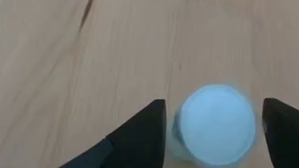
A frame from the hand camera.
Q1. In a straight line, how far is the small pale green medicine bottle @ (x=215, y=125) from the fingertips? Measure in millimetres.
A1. Approximately 19 mm.

